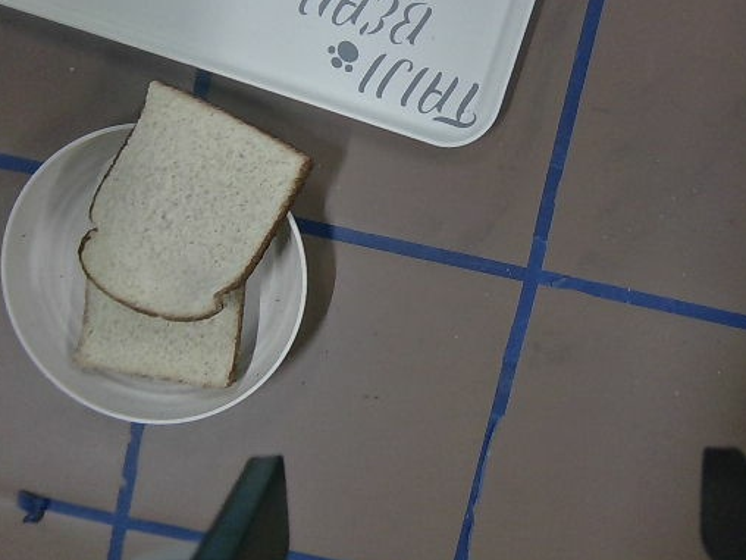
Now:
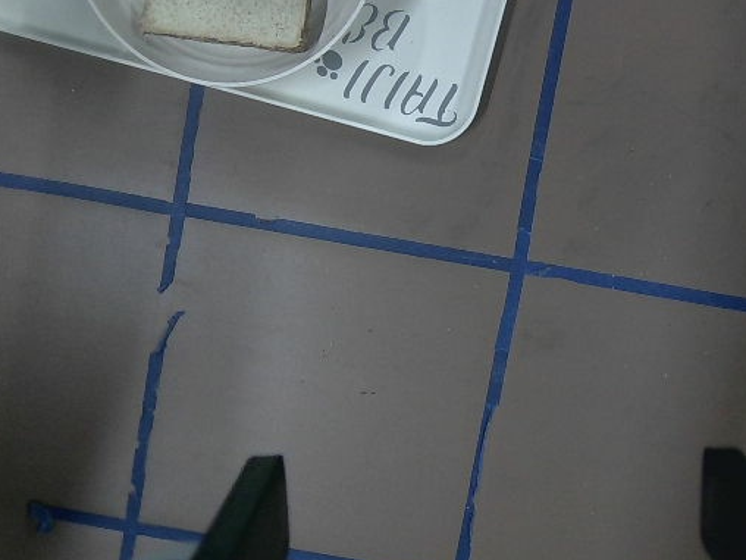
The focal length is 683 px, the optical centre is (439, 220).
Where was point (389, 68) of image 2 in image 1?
[408, 63]
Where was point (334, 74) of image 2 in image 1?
[349, 66]
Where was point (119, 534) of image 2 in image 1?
[109, 527]
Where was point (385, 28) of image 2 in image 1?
[405, 21]
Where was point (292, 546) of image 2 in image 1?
[291, 548]
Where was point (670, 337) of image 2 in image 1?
[683, 355]
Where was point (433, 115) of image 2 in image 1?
[452, 115]
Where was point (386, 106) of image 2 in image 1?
[403, 103]
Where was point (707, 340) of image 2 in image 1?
[720, 360]
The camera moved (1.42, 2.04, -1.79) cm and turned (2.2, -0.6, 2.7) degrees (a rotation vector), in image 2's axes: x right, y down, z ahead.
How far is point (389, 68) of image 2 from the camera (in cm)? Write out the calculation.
Match in image 1: (408, 63)
Lens distortion: small
Without the rotation = (408, 63) rotated by (-2.2, 0.6, -2.7) degrees = (409, 92)
Parallax in y = 92 - 68 = 24 px
Pixels from centre = 92 - 220 = -128 px
Depth = (focal length * move down - pixels from centre * move ahead) / parallax = (683 * 2.04 - (-128) * (-1.79)) / 24 = (1393.32 - 229.12) / 24 = 1164.2 / 24 = 48.5 cm
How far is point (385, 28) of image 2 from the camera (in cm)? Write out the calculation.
Match in image 1: (405, 21)
Lens distortion: small
Without the rotation = (405, 21) rotated by (-2.2, 0.6, -2.7) degrees = (404, 51)
Parallax in y = 51 - 28 = 23 px
Pixels from centre = 51 - 220 = -169 px
Depth = (focal length * move down - pixels from centre * move ahead) / parallax = (683 * 2.04 - (-169) * (-1.79)) / 23 = (1393.32 - 302.51) / 23 = 1090.81 / 23 = 47.4 cm
